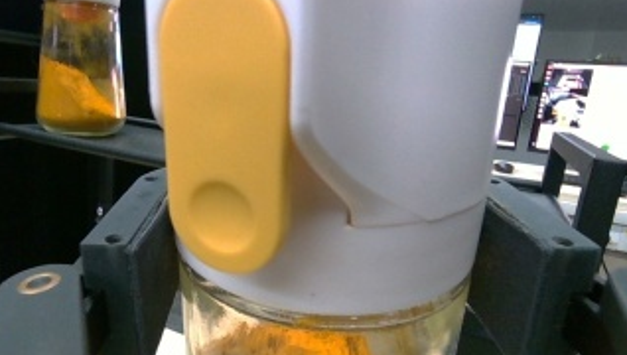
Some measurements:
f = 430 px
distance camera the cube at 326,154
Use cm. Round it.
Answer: not in the image
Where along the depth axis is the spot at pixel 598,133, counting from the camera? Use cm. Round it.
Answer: approximately 149cm
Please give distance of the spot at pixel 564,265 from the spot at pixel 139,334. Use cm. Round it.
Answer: approximately 7cm
